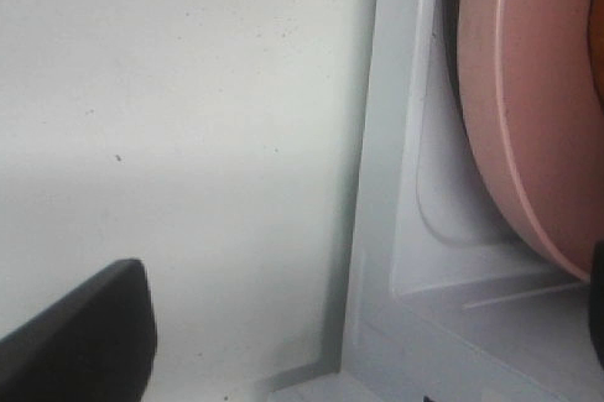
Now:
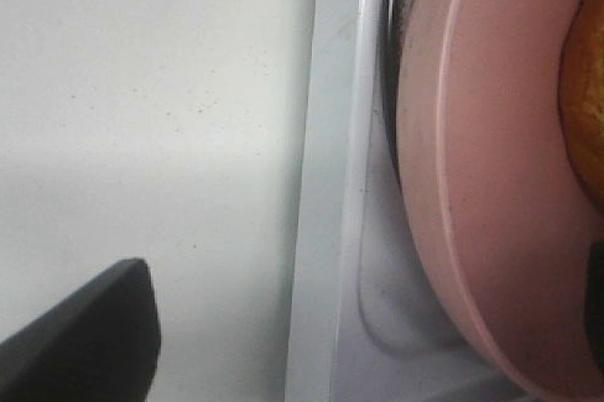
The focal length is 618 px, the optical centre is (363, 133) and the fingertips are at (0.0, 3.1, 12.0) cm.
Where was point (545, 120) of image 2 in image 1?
[577, 54]
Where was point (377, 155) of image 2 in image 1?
[435, 72]
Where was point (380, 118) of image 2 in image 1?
[438, 40]
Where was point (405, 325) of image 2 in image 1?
[455, 221]
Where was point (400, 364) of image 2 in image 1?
[452, 251]
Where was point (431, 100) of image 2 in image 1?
[490, 14]
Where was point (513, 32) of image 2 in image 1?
out of view
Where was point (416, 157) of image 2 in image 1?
[475, 59]
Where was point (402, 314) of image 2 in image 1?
[453, 212]
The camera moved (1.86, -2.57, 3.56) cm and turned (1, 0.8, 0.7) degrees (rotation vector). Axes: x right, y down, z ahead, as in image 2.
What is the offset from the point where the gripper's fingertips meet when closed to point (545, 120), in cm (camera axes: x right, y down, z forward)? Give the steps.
Same point in image 1: (577, 54)
Lens distortion: small
Without the rotation = (577, 54) rotated by (-1, -0.8, -0.7) degrees = (566, 63)
Disparity in y = 63 - 120 = -57 px
Pixels from centre = 63 - 133 = -70 px
Depth = (focal length * move down - pixels from centre * move ahead) / disparity = (618 * (-2.57) - (-70) * 3.56) / (-57) = (-1588.26 - (-249.2)) / (-57) = -1339.06 / (-57) = 23.5 cm
Right of the camera = (x - centre x) * depth / focal length = (545 - 363) * 23.5 / 618 = 6.9 cm
Down from the camera = (y - centre y) * depth / focal length = (120 - 133) * 23.5 / 618 = -0.5 cm
Offset = (right, down, depth) - fingertips = (6.9, -0.5, 23.5) - (0.0, 3.1, 12.0) = (6.9, -3.6, 11.5) cm
Between the fingers? no
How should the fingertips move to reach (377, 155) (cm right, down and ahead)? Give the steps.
Same point in image 1: (435, 72)
Lens distortion: small
Without the rotation = (435, 72) rotated by (-1, -0.8, -0.7) degrees = (425, 82)
Disparity in y = 82 - 155 = -73 px
Pixels from centre = 82 - 133 = -51 px
Depth = (focal length * move down - pixels from centre * move ahead) / disparity = (618 * (-2.57) - (-51) * 3.56) / (-73) = (-1588.26 - (-181.56)) / (-73) = -1406.7 / (-73) = 19.3 cm
Right of the camera = (x - centre x) * depth / focal length = (377 - 363) * 19.3 / 618 = 0.4 cm
Down from the camera = (y - centre y) * depth / focal length = (155 - 133) * 19.3 / 618 = 0.7 cm
Offset = (right, down, depth) - fingertips = (0.4, 0.7, 19.3) - (0.0, 3.1, 12.0) = (0.4, -2.4, 7.3) cm
Between the fingers? no
